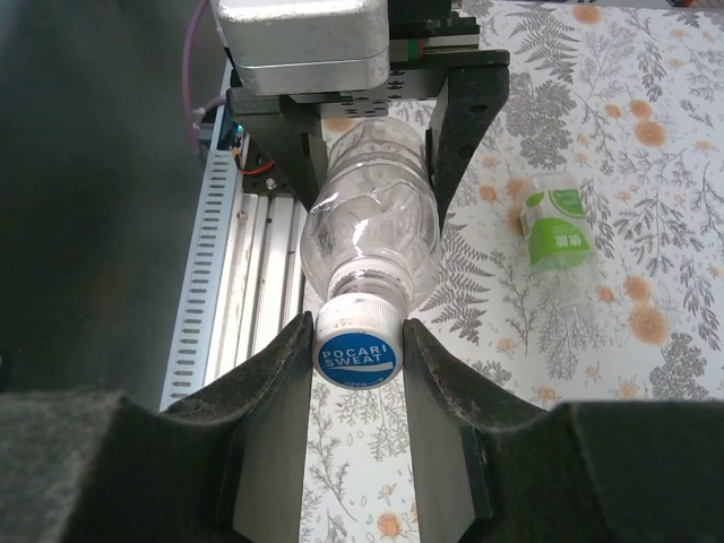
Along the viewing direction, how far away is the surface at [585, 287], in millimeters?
498

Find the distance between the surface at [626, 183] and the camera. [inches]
21.6

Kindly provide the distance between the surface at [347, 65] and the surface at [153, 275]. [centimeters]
44.6

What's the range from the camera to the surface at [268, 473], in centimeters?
7.8

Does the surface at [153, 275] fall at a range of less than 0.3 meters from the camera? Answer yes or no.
No.

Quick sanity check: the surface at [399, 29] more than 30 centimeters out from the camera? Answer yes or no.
No.

